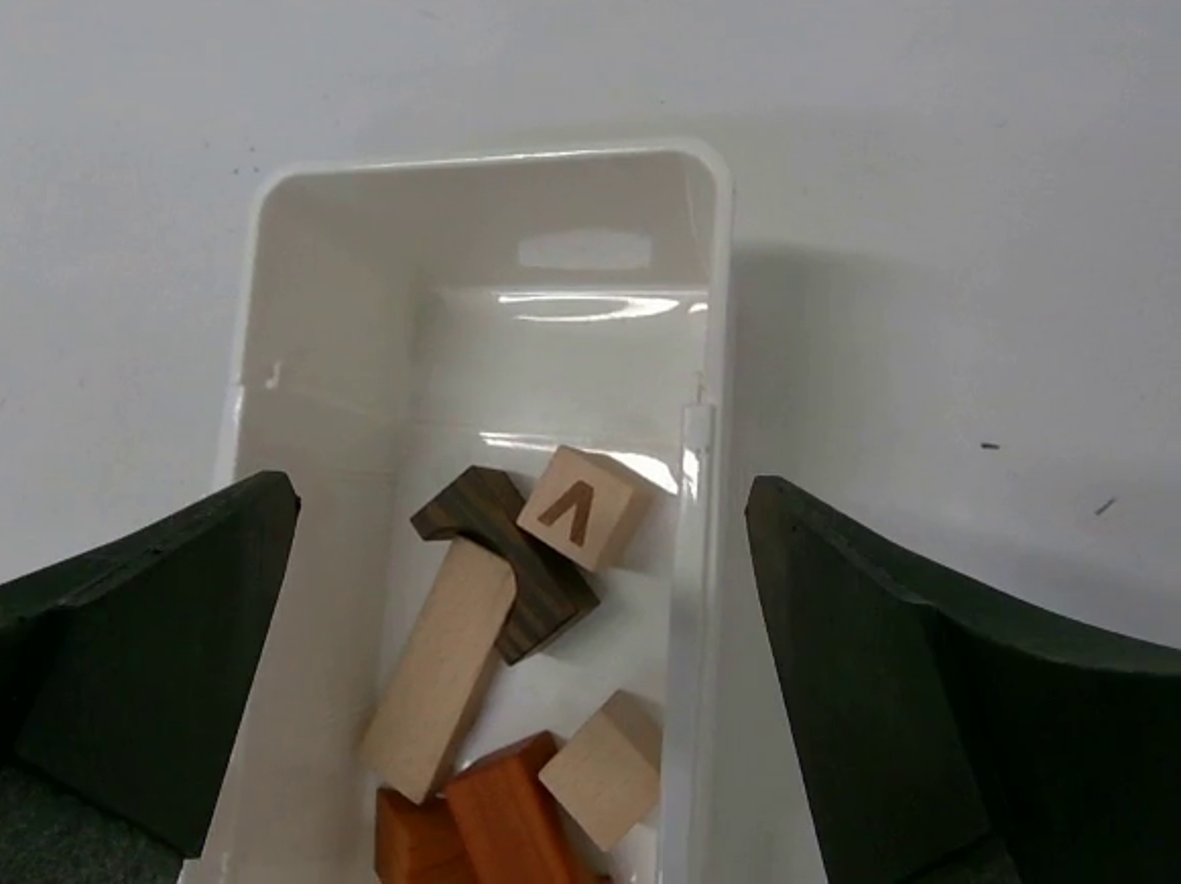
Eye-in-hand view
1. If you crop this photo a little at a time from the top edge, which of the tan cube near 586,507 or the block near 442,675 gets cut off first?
the tan cube
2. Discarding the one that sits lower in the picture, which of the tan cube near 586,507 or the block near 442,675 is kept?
the tan cube
